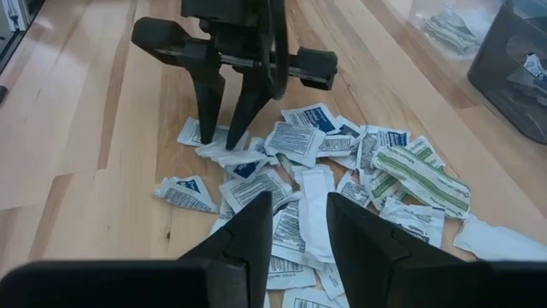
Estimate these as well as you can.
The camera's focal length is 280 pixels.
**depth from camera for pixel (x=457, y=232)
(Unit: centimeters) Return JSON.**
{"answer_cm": 20.9}

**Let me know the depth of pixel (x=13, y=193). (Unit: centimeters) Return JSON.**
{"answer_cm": 23.1}

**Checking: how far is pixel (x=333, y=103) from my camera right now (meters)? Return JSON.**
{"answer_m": 0.297}

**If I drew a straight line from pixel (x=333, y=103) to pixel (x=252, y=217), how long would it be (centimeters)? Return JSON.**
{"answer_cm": 23.9}

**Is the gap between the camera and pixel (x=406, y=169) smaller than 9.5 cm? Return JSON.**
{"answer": false}

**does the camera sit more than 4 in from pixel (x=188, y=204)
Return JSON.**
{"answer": true}

